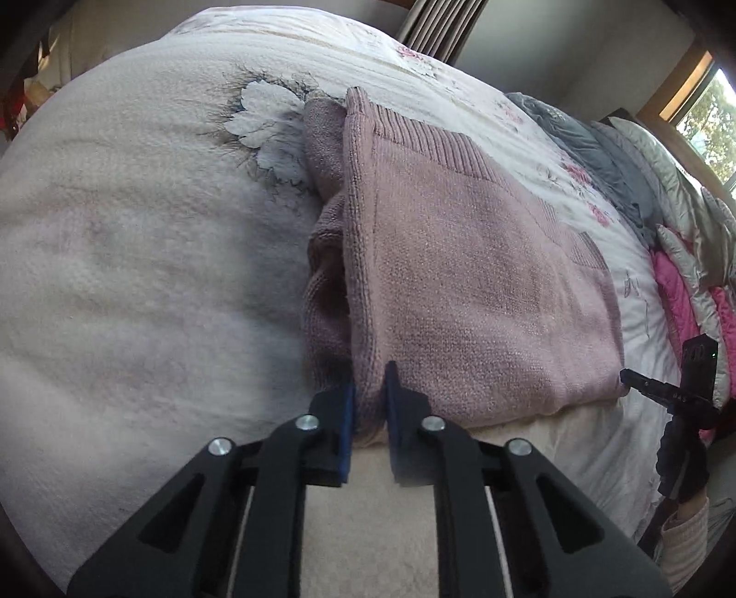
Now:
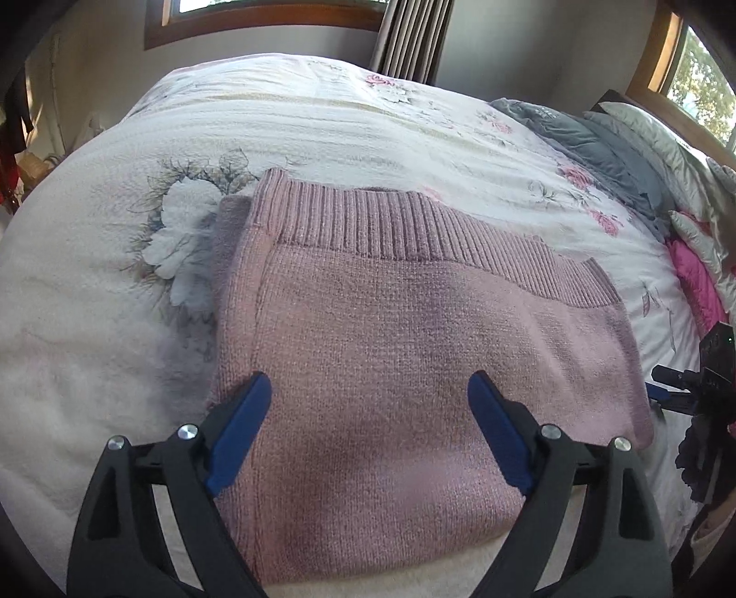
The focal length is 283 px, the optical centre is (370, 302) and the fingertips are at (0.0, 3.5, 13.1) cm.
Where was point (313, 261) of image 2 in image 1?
[403, 153]
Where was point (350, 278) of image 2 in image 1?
[428, 172]
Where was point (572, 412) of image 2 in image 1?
[572, 333]
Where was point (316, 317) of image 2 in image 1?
[408, 188]
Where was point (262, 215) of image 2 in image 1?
[364, 110]
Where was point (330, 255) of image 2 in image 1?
[413, 153]
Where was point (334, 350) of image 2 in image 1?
[423, 214]
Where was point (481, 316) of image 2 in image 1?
[518, 224]
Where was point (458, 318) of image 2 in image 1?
[505, 219]
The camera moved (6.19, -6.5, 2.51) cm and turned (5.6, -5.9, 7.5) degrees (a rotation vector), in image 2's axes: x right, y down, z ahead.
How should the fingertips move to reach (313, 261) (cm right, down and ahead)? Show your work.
Match in image 1: (403, 153)
Lens distortion: large, but it mostly cancels out here
Without the rotation = (403, 153) rotated by (-5.6, 5.9, -7.5) degrees = (413, 180)
Parallax in x = 413 − 313 = 100 px
Pixels from centre = 413 − 370 = 43 px
Depth = (focal length × move right − pixels from centre × move ahead) ÷ parallax = (283 × 6.19 − 43 × 2.51) ÷ 100 = (1751.77 − 107.93) ÷ 100 = 1643.84 ÷ 100 = 16.4 cm
Right of the camera = (x − centre x) × depth ÷ focal length = (313 − 370) × 16.4 ÷ 283 = -3.3 cm
Down from the camera = (y − centre y) × depth ÷ focal length = (261 − 302) × 16.4 ÷ 283 = -2.4 cm
From the fingertips = (right, down, depth) − fingertips = (-3.3, -2.4, 16.4) − (0.0, 3.5, 13.1) = (-3.3, -5.9, 3.3) cm
Would the fingertips close on that exact spot? no
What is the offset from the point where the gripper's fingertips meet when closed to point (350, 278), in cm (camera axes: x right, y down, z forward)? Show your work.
Match in image 1: (428, 172)
Lens distortion: small
Without the rotation = (428, 172) rotated by (-5.6, 5.9, -7.5) degrees = (440, 193)
Parallax in x = 440 − 350 = 90 px
Pixels from centre = 440 − 370 = 70 px
Depth = (focal length × move right − pixels from centre × move ahead) ÷ parallax = (283 × 6.19 − 70 × 2.51) ÷ 90 = (1751.77 − 175.7) ÷ 90 = 1576.07 ÷ 90 = 17.5 cm
Right of the camera = (x − centre x) × depth ÷ focal length = (350 − 370) × 17.5 ÷ 283 = -1.2 cm
Down from the camera = (y − centre y) × depth ÷ focal length = (278 − 302) × 17.5 ÷ 283 = -1.5 cm
From the fingertips = (right, down, depth) − fingertips = (-1.2, -1.5, 17.5) − (0.0, 3.5, 13.1) = (-1.2, -5.0, 4.4) cm
Would the fingertips close on that exact spot? no
